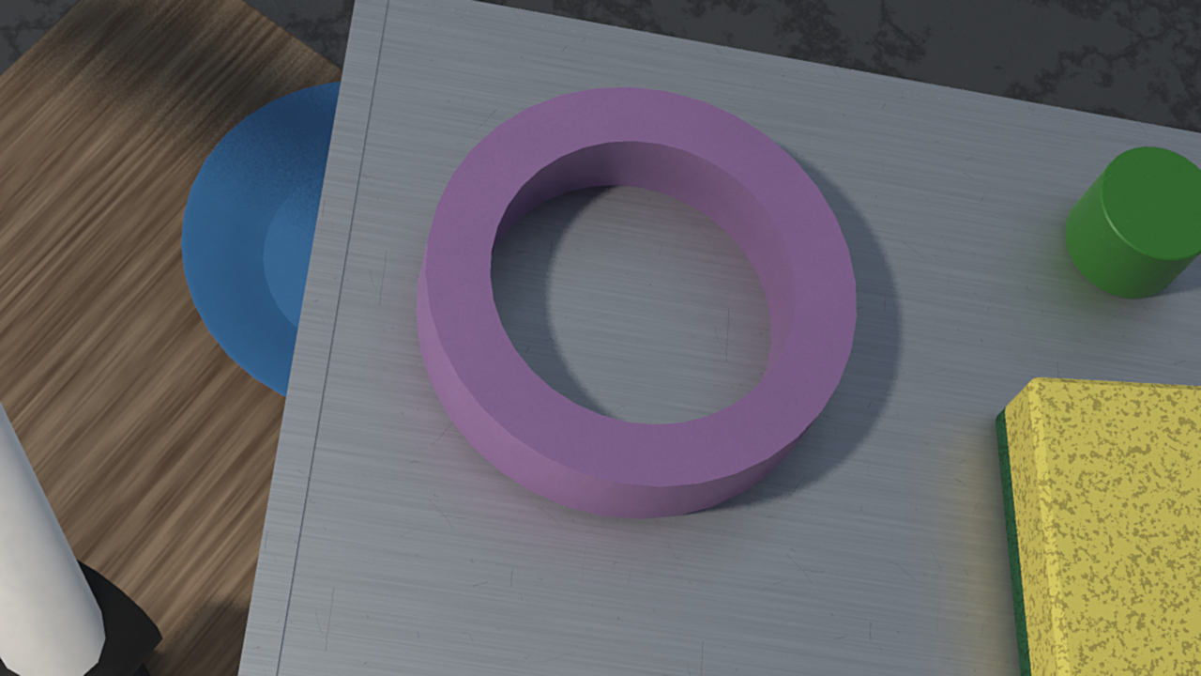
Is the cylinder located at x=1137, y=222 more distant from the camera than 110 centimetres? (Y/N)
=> N.
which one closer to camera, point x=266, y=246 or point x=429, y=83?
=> Point x=429, y=83.
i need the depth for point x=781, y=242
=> 51.8 centimetres.
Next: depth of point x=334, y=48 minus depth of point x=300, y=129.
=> 97.3 centimetres.
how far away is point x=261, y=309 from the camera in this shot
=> 101.1 centimetres.
